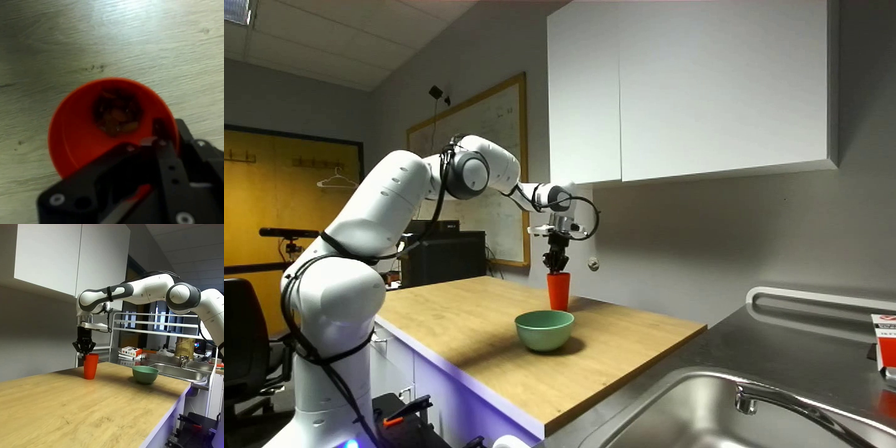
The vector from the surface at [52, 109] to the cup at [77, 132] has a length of 0.099 metres.
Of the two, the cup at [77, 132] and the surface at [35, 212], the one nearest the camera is the surface at [35, 212].
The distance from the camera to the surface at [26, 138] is 0.292 metres.
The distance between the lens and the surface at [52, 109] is 0.283 metres.
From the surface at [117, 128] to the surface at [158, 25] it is 0.133 metres.
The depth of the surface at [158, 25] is 0.261 metres.
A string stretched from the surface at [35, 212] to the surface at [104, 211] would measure 0.032 metres.
